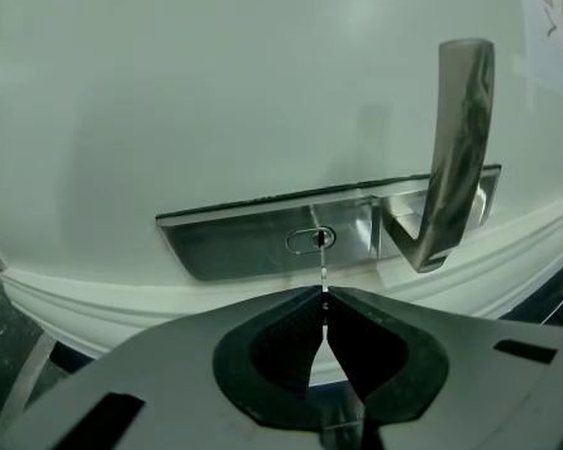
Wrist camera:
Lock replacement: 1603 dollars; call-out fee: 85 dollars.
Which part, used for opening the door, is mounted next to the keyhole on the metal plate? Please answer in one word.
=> Handle
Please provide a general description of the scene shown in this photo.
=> A gripper with dark jaws holds a thin, key-like metal object in front of a pale surface that appears to be a door. A shiny metal plate with a keyhole and a curved lever is mounted on that surface.
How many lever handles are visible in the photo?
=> There is one lever handle visible.
Between the thin key seen at (323, 269) and the plate seen at (242, 243), what's the distance, in centimeters? Leave out the unit.
=> 7.0
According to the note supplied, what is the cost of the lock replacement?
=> The lock replacement costs 1603 dollars.
Depth to the plate seen at (242, 243), please. In centimeters, please. Leave out the unit.
=> 14.9
